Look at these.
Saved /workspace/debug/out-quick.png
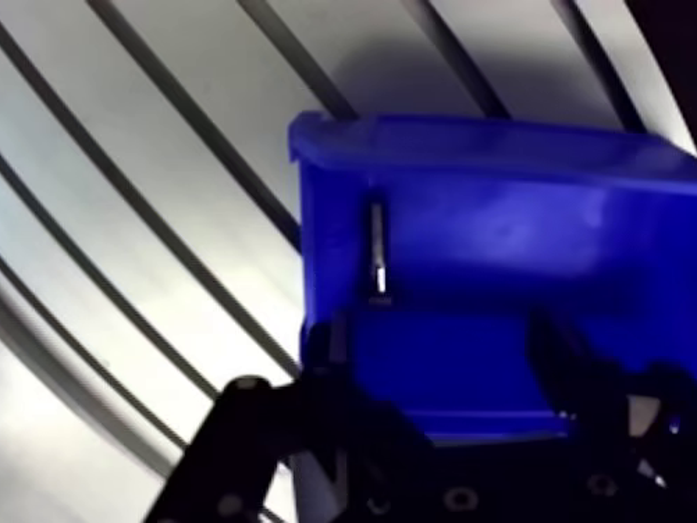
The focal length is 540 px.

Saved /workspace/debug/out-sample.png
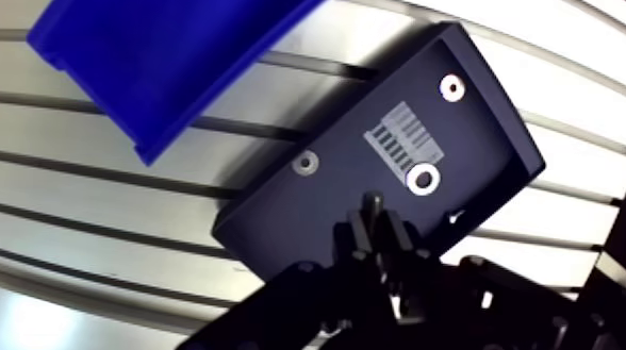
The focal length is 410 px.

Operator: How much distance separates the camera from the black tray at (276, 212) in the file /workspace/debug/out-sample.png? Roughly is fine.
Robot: ~0.29 m
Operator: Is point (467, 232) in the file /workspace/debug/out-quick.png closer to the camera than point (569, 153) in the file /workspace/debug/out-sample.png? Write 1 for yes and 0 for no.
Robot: 1
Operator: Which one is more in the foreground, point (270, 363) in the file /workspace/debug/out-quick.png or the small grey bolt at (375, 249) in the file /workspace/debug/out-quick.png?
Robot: The small grey bolt at (375, 249) in the file /workspace/debug/out-quick.png
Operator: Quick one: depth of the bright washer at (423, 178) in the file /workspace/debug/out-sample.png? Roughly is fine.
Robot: ~0.28 m
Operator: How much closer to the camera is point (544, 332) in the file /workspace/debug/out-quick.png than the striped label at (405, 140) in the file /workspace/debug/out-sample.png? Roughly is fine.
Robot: 0.12 m
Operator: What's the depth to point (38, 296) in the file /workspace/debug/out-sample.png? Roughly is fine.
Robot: ~0.30 m
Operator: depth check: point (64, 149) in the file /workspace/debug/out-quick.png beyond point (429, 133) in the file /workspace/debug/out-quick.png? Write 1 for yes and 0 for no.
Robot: 1
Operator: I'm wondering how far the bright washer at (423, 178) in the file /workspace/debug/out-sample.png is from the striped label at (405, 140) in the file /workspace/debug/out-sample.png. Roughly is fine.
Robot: ~0.03 m
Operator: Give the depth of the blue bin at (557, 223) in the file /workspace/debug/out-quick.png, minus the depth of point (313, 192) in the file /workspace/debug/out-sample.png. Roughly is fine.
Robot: -0.06 m
